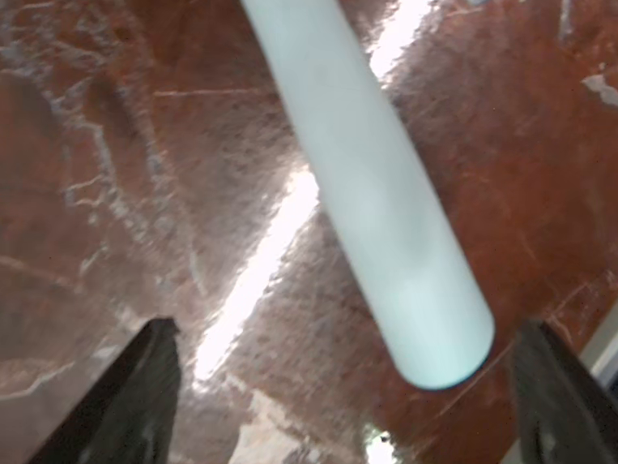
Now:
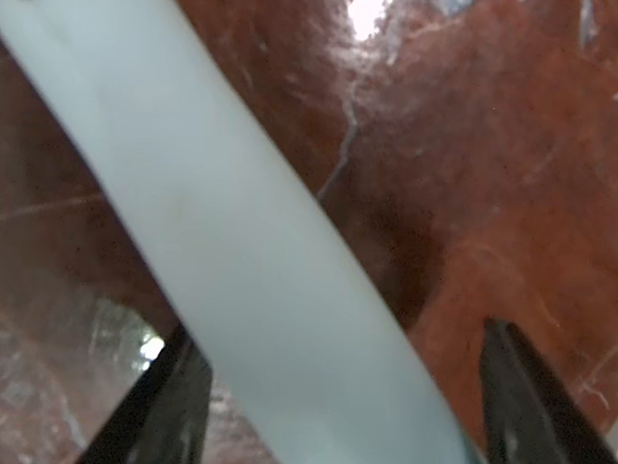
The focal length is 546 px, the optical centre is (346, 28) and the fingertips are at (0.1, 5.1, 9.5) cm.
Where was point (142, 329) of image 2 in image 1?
[248, 193]
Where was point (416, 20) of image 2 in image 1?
[452, 5]
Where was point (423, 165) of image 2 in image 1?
[447, 107]
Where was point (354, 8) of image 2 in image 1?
out of view
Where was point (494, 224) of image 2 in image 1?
[492, 162]
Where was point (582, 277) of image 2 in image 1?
[554, 220]
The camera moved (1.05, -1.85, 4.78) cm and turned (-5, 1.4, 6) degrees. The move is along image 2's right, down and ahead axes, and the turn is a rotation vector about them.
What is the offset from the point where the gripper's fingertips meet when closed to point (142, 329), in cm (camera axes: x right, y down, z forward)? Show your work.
In image 1: (248, 193)
Lens distortion: small
Without the rotation = (248, 193) rotated by (5, -1.4, -6) degrees = (252, 153)
Disparity in y = 153 - 329 = -176 px
Pixels from centre = 153 - 28 = 125 px
Depth = (focal length * move down - pixels from centre * move ahead) / disparity = (546 * (-1.85) - 125 * 4.78) / (-176) = (-1010.1 - 597.5) / (-176) = -1607.6 / (-176) = 9.1 cm
Right of the camera: about -3.4 cm
Down from the camera: about 4.7 cm
Offset = (right, down, depth) - fingertips = (-3.4, 4.7, 9.1) - (0.1, 5.1, 9.5) = (-3.5, -0.4, -0.4) cm
Between the fingers? maybe
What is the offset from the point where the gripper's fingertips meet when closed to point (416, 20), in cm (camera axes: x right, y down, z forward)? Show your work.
In image 1: (452, 5)
Lens distortion: small
Without the rotation = (452, 5) rotated by (5, -1.4, -6) degrees = (434, -53)
Disparity in y = -53 - 20 = -73 px
Pixels from centre = -53 - 28 = -81 px
Depth = (focal length * move down - pixels from centre * move ahead) / disparity = (546 * (-1.85) - (-81) * 4.78) / (-73) = (-1010.1 - (-387.18)) / (-73) = -622.92 / (-73) = 8.5 cm
Right of the camera = (x - centre x) * depth / focal length = (416 - 346) * 8.5 / 546 = 1.1 cm
Down from the camera = (y - centre y) * depth / focal length = (20 - 28) * 8.5 / 546 = -0.1 cm
Offset = (right, down, depth) - fingertips = (1.1, -0.1, 8.5) - (0.1, 5.1, 9.5) = (1.0, -5.2, -1.0) cm
Between the fingers? no
